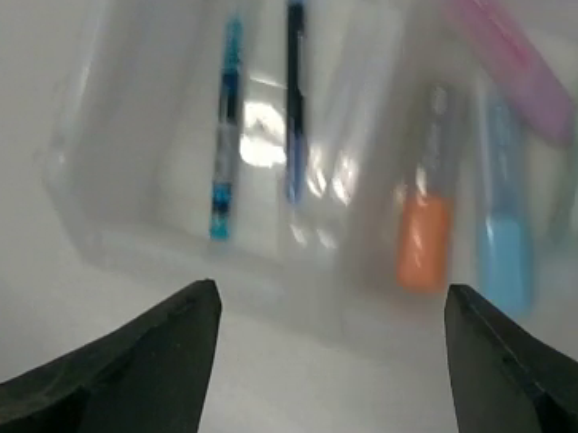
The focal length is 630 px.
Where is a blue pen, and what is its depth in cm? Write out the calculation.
Location: (228, 131)
Opposite edges: (219, 238), (237, 14)
Size in the image = √((237 - 219)² + (238 - 14)²) = 225 px
True size ≈ 11.5 cm
Depth = focal length × true size / size in the image = 630 × 11.5 / 225 = 32.2 cm
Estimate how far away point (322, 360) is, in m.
0.315
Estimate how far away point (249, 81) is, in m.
0.321
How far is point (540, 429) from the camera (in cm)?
7.1
